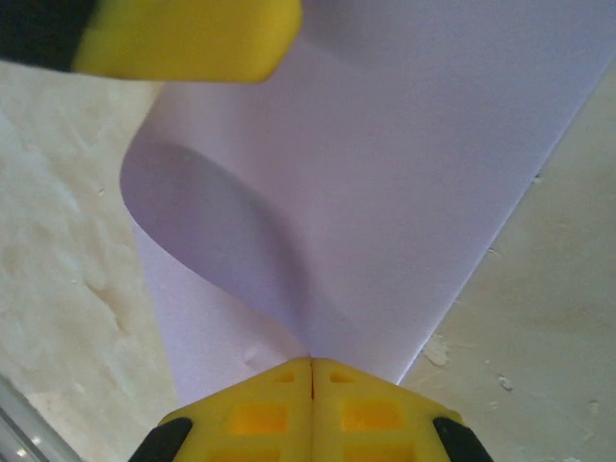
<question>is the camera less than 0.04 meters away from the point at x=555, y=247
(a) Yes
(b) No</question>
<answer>b</answer>
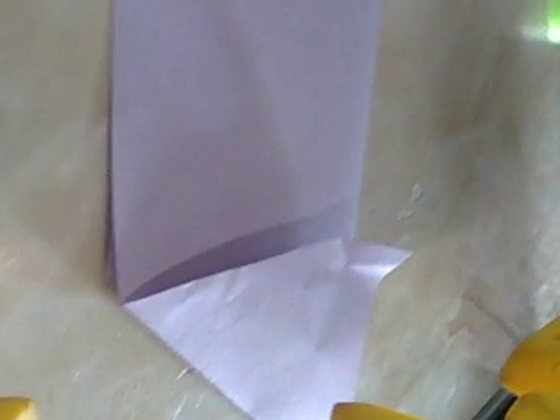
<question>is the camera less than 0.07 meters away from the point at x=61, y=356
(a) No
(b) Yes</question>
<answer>a</answer>
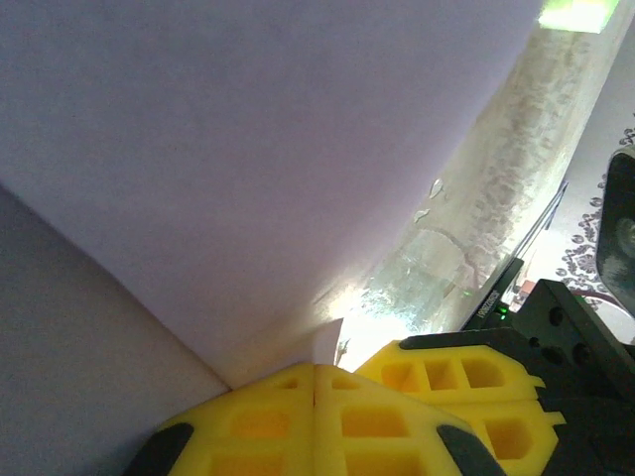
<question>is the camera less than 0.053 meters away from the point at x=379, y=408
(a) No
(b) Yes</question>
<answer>a</answer>
